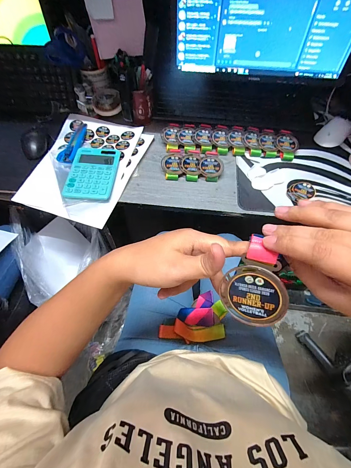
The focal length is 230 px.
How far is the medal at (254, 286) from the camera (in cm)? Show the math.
Edge pixels: (254, 234), (254, 326)
Physical size: about 8.7 cm
Size in pixels = 326 - 234 = 92 px
Distance = focal length * physical size / size in pixels = 230 * 8.7 / 92 = 21.7 cm
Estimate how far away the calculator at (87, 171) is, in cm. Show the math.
Edge pixels: (62, 196), (120, 152)
Physical size: about 16.7 cm
Size in pixels = sqrt((120 - 62)^2 + (196 - 152)^2) = 73 px
Distance = focal length * physical size / size in pixels = 230 * 16.7 / 73 = 52.6 cm
